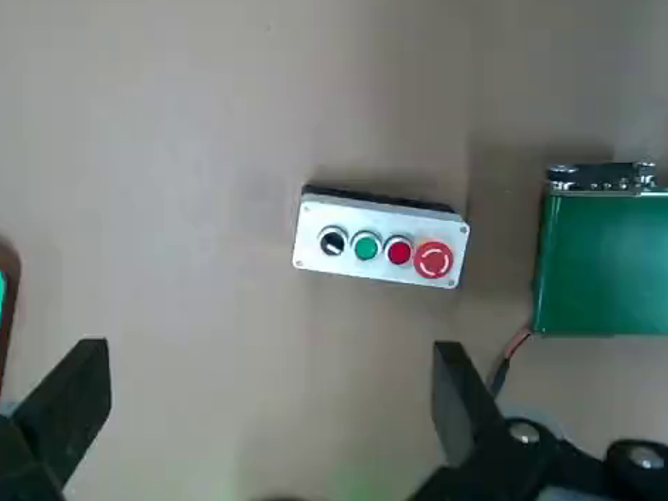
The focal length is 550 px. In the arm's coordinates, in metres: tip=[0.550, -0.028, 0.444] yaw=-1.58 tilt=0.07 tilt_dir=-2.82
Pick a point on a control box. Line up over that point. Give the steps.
Control box: pixel (381, 246)
Spot straight below the gripper: (293, 140)
Gap right in the image ≈ 0.087 m
Gap up in the image ≈ -0.099 m
Image right, in the arm's axes = (cos(yaw), sin(yaw)) = (cos(-1.58), sin(-1.58)) = (-0.009, -1.000)
Image up, in the arm's axes = (-sin(yaw), cos(yaw)) = (1.000, -0.009)
Move = gap right × image right + gap up × image up = 0.087 × (-0.009, -1.000) + (-0.099) × (1.000, -0.009) = (-0.100, -0.086) m
New position = tip + move = (0.550, -0.028) + (-0.100, -0.086) = (0.450, -0.114) m
Distance to move = √((-0.100)² + (-0.086)²) = 0.132 m
Already lined up (within 0.02 m)? 0.132 ≥ 0.02, so no
